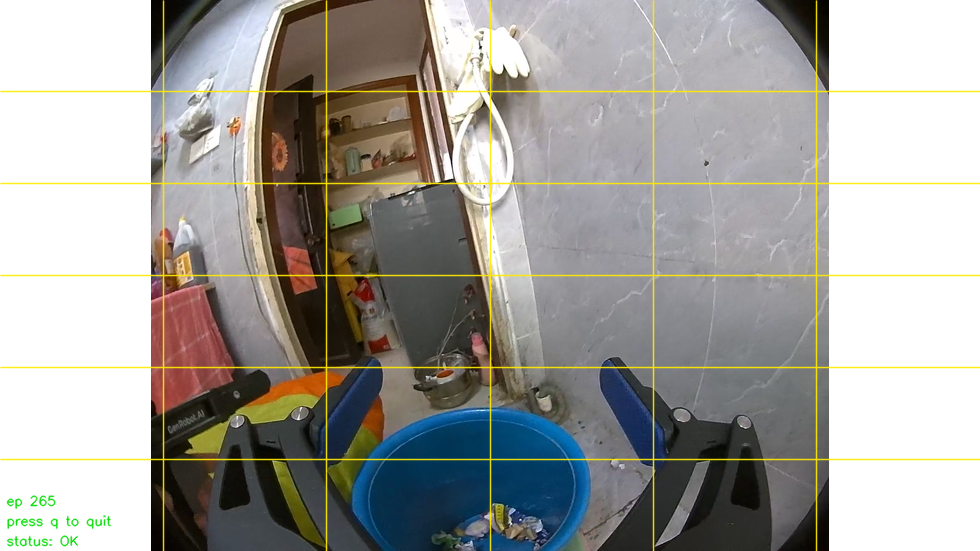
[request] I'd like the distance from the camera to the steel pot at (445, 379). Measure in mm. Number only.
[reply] 925
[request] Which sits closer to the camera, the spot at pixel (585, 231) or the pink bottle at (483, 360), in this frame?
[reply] spot at pixel (585, 231)
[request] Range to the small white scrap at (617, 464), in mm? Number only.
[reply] 518
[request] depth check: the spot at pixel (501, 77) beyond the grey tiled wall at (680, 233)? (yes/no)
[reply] Yes
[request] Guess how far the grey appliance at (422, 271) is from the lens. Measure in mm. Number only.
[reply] 1100
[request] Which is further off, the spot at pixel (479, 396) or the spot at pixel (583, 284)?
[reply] spot at pixel (479, 396)
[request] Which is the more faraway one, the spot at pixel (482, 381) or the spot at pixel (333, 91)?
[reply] spot at pixel (333, 91)
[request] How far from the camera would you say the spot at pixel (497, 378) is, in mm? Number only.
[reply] 1020
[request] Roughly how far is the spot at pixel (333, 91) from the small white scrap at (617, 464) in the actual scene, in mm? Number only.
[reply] 2726
